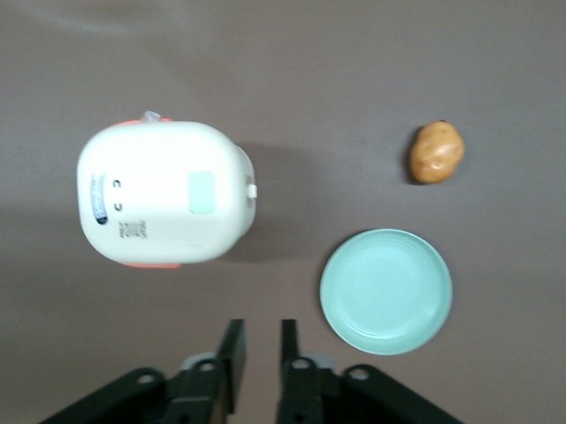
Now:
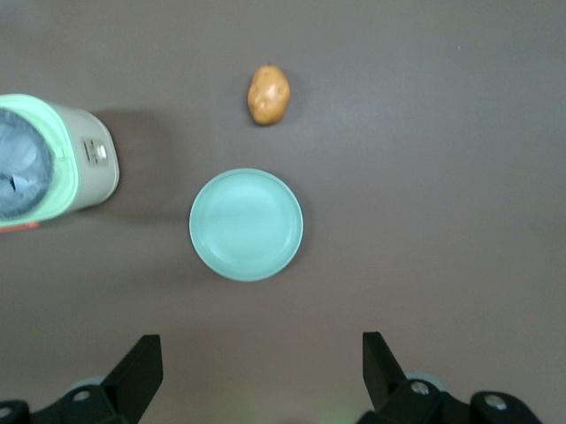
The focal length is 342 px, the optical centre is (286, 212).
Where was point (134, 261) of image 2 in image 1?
[247, 312]
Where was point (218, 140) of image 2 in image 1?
[366, 193]
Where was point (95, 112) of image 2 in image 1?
[239, 144]
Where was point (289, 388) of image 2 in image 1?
out of view
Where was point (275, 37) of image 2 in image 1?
[448, 91]
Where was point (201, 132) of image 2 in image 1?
[348, 180]
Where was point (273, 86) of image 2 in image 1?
[449, 145]
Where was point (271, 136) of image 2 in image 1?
[426, 196]
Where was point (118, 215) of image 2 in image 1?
[240, 258]
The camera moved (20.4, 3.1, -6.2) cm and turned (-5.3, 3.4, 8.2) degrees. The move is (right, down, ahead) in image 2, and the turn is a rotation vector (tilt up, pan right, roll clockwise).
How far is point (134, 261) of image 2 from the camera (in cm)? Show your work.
Match in image 1: (247, 312)
Lens distortion: small
Corrected for the turn = (247, 312) rotated by (5.3, -3.4, -8.2) degrees = (240, 285)
Shift in x = 240 - 134 = 106 px
Pixels from centre = 240 - 286 = -46 px
Depth = (focal length · move right - pixels from centre · move ahead) / shift = (342 · 20.4 - (-46) · (-6.2)) / 106 = (6976.8 - 285.2) / 106 = 6691.6 / 106 = 63.1 cm
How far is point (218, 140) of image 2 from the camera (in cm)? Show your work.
Match in image 1: (366, 193)
Lens distortion: small
Corrected for the turn = (366, 193) rotated by (5.3, -3.4, -8.2) degrees = (340, 152)
Shift in x = 340 - 218 = 122 px
Pixels from centre = 340 - 286 = 54 px
Depth = (focal length · move right - pixels from centre · move ahead) / shift = (342 · 20.4 - 54 · (-6.2)) / 122 = (6976.8 - (-334.8)) / 122 = 7311.6 / 122 = 59.9 cm
